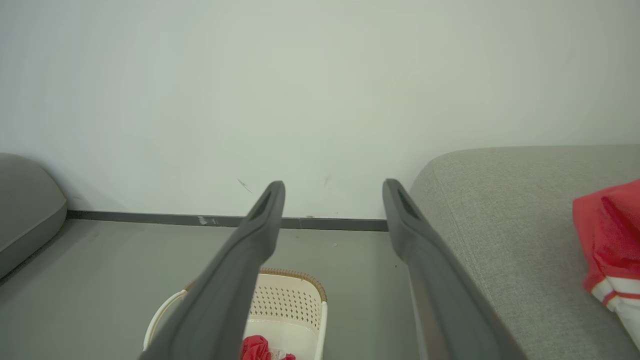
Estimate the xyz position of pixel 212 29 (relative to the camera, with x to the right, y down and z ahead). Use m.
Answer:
(-0.229, -0.317, 0.520)

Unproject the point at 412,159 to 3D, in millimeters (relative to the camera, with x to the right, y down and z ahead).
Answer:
(226, -47, 611)

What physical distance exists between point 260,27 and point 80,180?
0.905 meters

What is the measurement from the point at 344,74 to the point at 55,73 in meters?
0.791

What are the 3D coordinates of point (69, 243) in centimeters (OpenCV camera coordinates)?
(-92.4, 23.7, 87.6)

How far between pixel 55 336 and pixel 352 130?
0.904 m

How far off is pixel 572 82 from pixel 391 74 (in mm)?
341

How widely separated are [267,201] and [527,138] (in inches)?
25.47

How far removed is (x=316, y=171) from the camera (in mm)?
684

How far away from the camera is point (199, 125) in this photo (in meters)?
0.664

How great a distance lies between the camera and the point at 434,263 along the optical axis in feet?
0.227

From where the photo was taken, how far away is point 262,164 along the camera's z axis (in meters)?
0.701

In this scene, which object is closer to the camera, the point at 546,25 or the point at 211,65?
the point at 546,25

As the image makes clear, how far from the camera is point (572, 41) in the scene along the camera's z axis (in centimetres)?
42.0

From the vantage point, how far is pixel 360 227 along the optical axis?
0.772 meters

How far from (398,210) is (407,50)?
492 millimetres

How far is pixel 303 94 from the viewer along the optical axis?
56.7 centimetres

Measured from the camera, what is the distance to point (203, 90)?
0.603 m

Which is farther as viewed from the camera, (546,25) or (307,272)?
(307,272)

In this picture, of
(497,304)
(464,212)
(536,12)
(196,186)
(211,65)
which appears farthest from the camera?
(196,186)

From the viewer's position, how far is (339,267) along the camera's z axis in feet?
2.225

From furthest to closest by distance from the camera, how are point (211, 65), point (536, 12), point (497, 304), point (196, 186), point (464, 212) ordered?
point (196, 186) > point (211, 65) > point (536, 12) > point (464, 212) > point (497, 304)

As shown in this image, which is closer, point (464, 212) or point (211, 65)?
point (464, 212)
